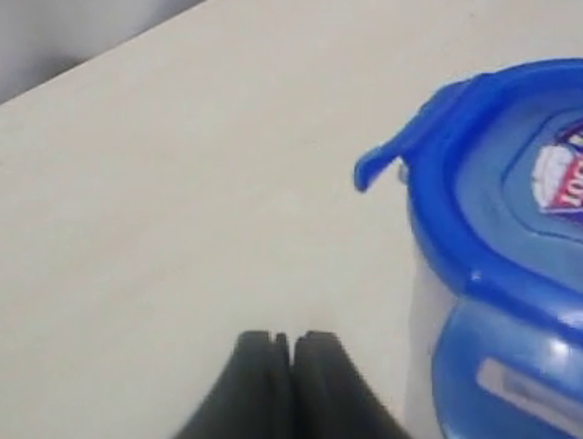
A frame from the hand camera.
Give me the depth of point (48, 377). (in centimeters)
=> It's roughly 31.9 cm from the lens.
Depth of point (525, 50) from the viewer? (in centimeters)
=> 51.0 cm, roughly.
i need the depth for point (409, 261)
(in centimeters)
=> Approximately 36.7 cm.
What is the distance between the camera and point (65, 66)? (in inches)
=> About 19.8 in from the camera.
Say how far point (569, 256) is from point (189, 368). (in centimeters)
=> Looks like 21.6 cm.
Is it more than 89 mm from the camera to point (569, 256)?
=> Yep.
